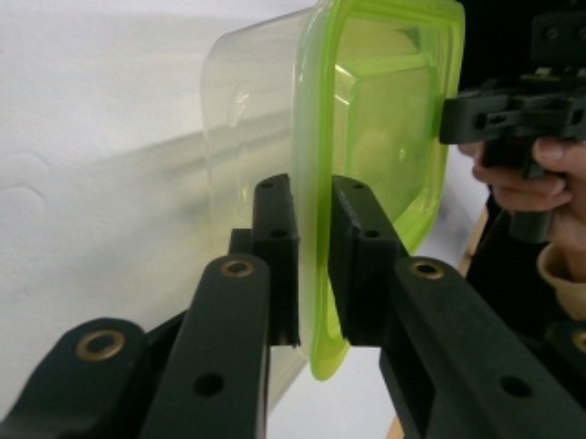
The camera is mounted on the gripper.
From the camera, how far is the point at column 405, row 171? -> Close to 20.9 centimeters.
Of the two, the point at column 277, row 326 and the point at column 195, row 108, which is closest to the camera? -> The closer one is the point at column 277, row 326.
Depth of the point at column 193, row 220 from the viewer? -> Depth: 14.6 centimeters.
What depth would a depth sensor at the camera report for the point at column 118, row 123? -> Around 13.8 centimeters.
In terms of distance from the camera, does the point at column 537, row 352 exceed the point at column 306, row 77? Answer yes or no. -> no
Kindly provide the distance between the point at column 118, row 123 and the point at column 537, row 352. -> Just about 13.7 centimeters.
